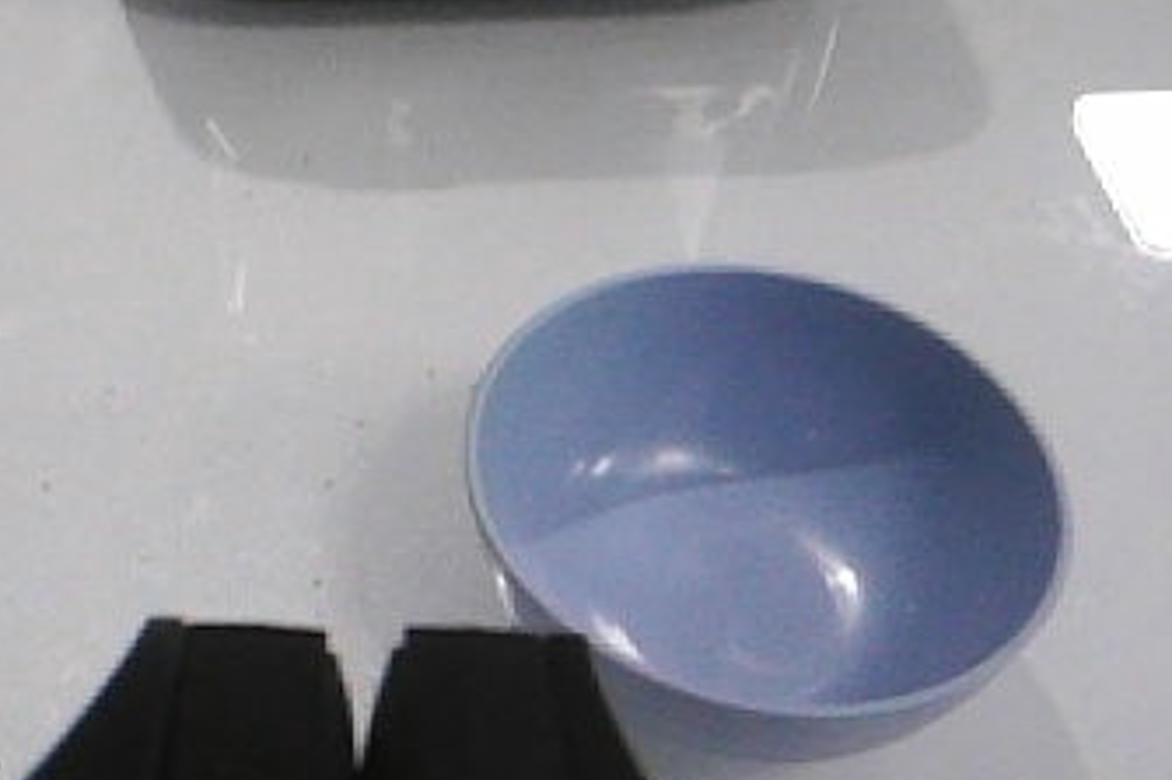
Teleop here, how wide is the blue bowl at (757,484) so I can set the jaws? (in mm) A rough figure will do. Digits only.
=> 132
